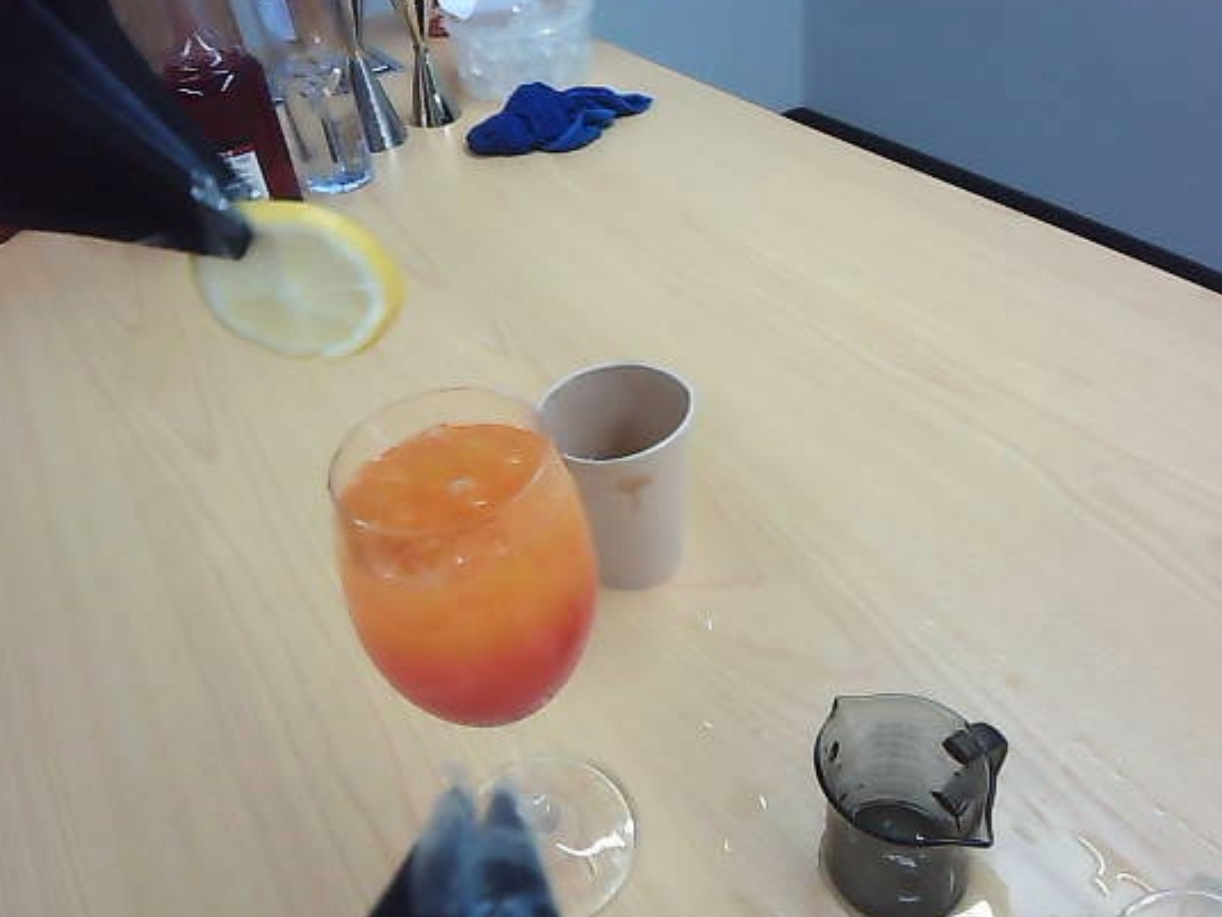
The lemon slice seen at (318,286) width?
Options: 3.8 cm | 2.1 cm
3.8 cm
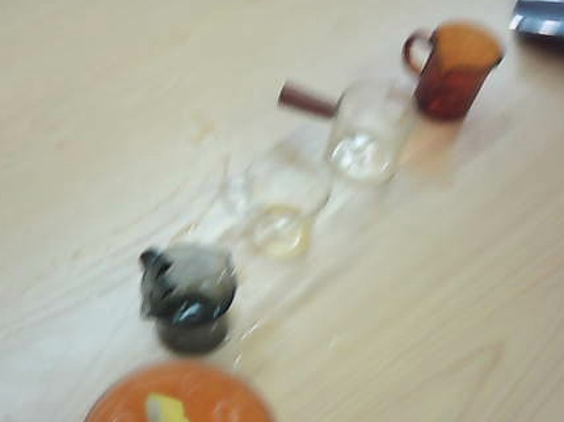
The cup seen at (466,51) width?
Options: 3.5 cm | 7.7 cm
7.7 cm
